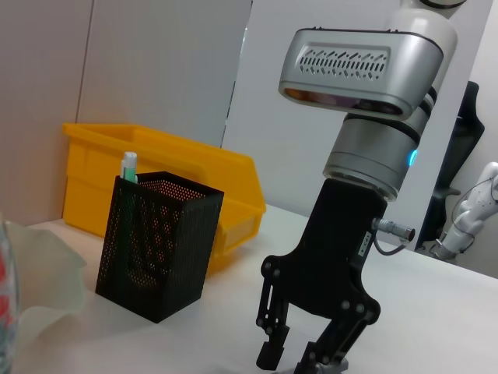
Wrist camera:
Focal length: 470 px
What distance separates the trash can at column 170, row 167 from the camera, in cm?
49.7 centimetres
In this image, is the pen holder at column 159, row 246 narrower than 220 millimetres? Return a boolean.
true
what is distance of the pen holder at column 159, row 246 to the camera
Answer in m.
0.393 metres
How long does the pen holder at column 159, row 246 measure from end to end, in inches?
5.4 inches
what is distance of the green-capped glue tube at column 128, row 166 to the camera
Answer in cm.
41.4 centimetres
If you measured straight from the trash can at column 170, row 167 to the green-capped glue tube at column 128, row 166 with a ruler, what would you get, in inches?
3.4 inches
